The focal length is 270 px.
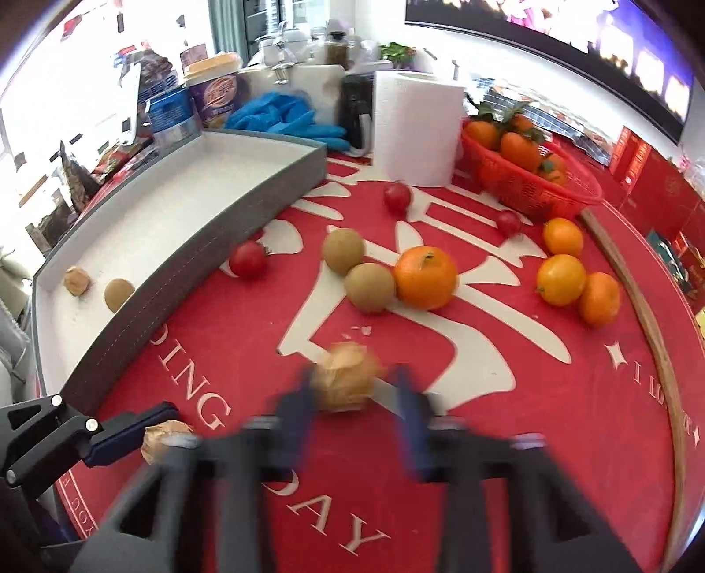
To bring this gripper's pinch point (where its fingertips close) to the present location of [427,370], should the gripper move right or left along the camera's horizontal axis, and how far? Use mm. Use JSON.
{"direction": "right", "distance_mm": 35}

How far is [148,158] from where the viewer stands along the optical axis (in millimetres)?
274

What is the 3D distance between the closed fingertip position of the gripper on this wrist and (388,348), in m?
0.022

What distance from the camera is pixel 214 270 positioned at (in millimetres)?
168

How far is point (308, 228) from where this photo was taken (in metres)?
0.191

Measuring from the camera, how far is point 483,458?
0.201ft

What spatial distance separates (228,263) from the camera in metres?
0.172

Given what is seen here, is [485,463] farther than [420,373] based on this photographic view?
No

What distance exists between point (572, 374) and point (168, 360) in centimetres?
24.3

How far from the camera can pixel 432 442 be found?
0.231ft

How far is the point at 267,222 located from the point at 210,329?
0.094 m

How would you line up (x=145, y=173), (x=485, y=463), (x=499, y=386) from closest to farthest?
1. (x=485, y=463)
2. (x=499, y=386)
3. (x=145, y=173)

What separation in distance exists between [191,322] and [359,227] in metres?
0.131

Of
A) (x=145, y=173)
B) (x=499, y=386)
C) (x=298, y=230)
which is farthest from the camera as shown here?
(x=145, y=173)

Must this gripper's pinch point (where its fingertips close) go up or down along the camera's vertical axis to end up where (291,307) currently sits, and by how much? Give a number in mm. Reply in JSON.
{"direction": "up", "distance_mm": 33}

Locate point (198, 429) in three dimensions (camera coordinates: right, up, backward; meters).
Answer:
(-0.079, -0.064, -0.109)

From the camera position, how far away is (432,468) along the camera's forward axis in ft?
0.204

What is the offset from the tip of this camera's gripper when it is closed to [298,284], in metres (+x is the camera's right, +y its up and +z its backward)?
(-0.035, 0.047, -0.032)

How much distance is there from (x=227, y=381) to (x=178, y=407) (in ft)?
0.111

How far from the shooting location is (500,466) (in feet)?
0.197

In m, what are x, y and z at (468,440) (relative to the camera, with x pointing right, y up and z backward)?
(0.034, -0.042, -0.069)

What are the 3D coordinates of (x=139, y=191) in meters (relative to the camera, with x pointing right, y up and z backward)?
(-0.259, 0.131, -0.230)

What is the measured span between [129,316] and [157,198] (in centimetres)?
19.0

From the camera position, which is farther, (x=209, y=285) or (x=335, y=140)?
(x=335, y=140)

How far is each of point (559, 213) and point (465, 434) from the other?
21.9cm

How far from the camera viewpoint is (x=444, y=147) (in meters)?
0.195

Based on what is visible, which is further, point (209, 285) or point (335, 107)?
point (335, 107)
